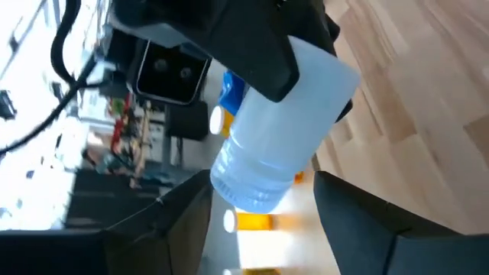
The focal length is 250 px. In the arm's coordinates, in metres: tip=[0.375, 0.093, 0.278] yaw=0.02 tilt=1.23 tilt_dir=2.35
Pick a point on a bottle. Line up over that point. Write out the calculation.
Bottle: at (269, 137)
Where the gripper would land: (268, 182)
Gap right in the picture ≈ 0.015 m
Gap up in the picture ≈ 0.014 m
Picture right, in the arm's axes = (cos(yaw), sin(yaw)) = (cos(0.02), sin(0.02)) = (1.000, 0.020)
Picture up, in the arm's axes = (-sin(yaw), cos(yaw)) = (-0.020, 1.000)
Move = gap right × picture right + gap up × picture up = 0.015 × (1.000, 0.020) + 0.014 × (-0.020, 1.000) = (0.015, 0.014) m
Goal = tip + move = (0.375, 0.093) + (0.015, 0.014) = (0.390, 0.107) m
Length of the move = √(0.015² + 0.014²) = 0.021 m
Lined up to begin with (within 0.02 m)? 0.021 ≥ 0.02, so no
